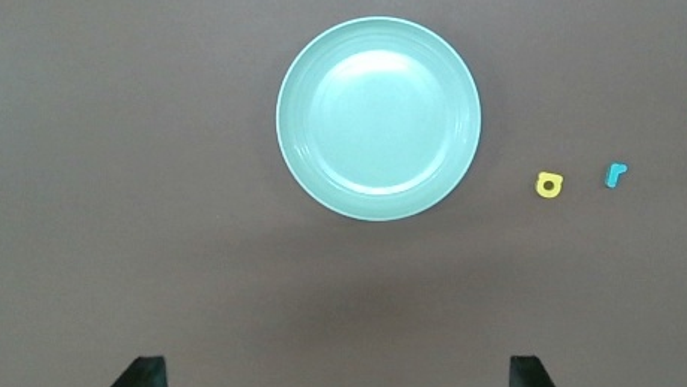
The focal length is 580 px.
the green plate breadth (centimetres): 19.9
